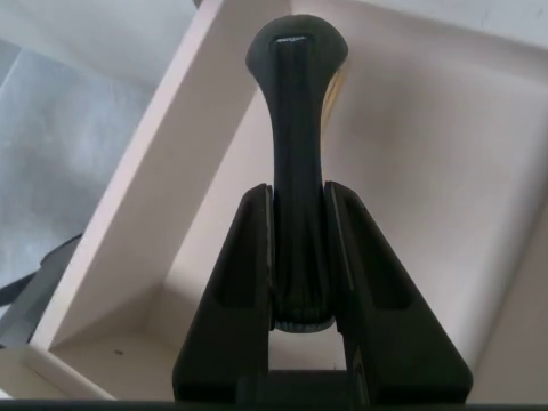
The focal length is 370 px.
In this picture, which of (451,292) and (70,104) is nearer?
(451,292)

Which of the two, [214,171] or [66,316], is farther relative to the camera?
[214,171]

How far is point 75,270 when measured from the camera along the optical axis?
318 millimetres

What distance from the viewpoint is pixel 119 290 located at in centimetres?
36.8

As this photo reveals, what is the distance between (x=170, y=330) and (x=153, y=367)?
6.6 centimetres

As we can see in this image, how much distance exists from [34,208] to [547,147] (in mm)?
1018

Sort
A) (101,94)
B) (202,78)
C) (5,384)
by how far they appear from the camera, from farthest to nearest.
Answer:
(101,94), (202,78), (5,384)

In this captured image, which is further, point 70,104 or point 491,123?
point 70,104

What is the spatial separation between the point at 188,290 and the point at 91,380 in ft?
0.493

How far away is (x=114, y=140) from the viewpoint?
871 millimetres

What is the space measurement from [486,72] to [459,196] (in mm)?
133

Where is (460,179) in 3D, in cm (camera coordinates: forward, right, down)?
(38.0, 19.0, -2.6)

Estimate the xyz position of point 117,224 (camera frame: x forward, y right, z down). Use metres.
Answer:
(0.345, -0.146, 0.017)

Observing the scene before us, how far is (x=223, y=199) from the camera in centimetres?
43.5

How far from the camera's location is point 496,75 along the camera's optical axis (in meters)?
0.381

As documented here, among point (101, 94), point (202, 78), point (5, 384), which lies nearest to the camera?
point (5, 384)

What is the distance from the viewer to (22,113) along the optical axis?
956 mm

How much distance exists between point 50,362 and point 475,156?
1.403ft

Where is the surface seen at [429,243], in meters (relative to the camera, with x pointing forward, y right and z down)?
(0.380, 0.159, 0.039)

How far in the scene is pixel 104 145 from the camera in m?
0.876

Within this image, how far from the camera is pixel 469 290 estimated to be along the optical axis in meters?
0.366

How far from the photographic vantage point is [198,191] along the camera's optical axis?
1.401 ft

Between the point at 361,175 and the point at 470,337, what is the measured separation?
0.626 feet
